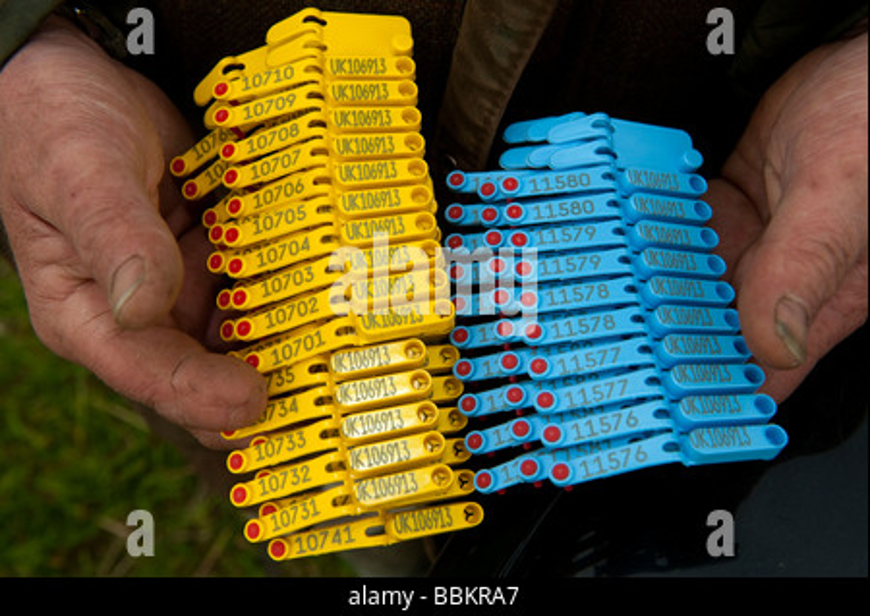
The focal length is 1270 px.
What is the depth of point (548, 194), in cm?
44.6
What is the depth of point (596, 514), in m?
0.43
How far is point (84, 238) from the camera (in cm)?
39.3
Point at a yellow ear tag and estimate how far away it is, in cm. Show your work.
Pixel: (347, 33)
Opposite edges: (269, 29), (412, 39)
Size in the image = √((412 − 269)² + (39 − 29)²) = 143 px
Actual size ≈ 5.0 cm
Depth = focal length × actual size / size in the image = 1270 × 5.0 / 143 = 44.4 cm
